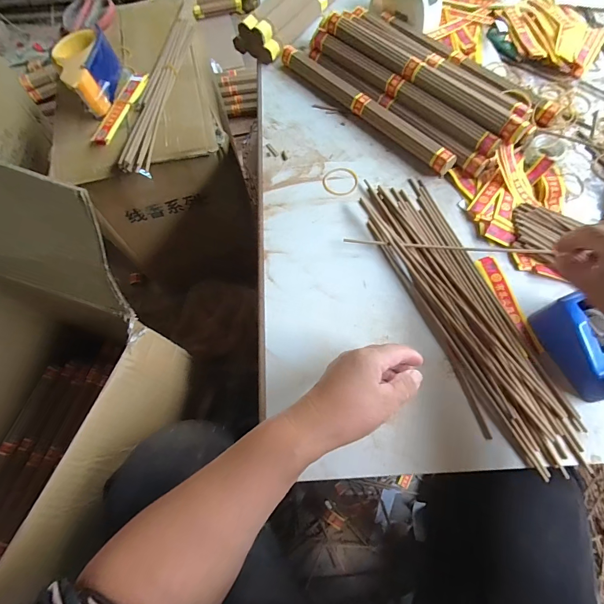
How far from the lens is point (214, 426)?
38.2cm

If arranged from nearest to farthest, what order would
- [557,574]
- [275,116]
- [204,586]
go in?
[204,586] < [557,574] < [275,116]

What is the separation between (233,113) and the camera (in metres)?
1.075

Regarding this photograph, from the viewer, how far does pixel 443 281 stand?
1.318 feet

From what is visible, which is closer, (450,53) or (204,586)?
(204,586)

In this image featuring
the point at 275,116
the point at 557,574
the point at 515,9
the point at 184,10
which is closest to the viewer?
the point at 557,574

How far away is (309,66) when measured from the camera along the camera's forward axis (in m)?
0.537

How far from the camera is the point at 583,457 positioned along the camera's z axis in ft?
1.071

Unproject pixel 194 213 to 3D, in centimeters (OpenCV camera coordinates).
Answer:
(-20.1, -16.5, 65.7)

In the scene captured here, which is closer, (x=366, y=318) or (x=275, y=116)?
(x=366, y=318)

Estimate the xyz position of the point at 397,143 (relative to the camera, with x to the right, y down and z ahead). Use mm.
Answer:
(132, -219, 487)

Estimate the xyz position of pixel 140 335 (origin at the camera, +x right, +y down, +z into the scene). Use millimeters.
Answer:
(-190, 40, 415)

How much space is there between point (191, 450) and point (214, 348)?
40.7 cm

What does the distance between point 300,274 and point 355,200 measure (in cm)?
12.5

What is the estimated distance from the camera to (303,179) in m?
0.470

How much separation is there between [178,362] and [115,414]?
10.0cm

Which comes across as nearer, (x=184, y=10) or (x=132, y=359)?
(x=132, y=359)

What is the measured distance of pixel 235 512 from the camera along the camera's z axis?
0.253m

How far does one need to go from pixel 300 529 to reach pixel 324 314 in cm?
51.4

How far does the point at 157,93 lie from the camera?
57.0 centimetres

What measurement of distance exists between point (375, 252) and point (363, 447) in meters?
0.216

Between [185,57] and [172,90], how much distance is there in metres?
0.088

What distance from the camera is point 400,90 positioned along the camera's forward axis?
475 mm
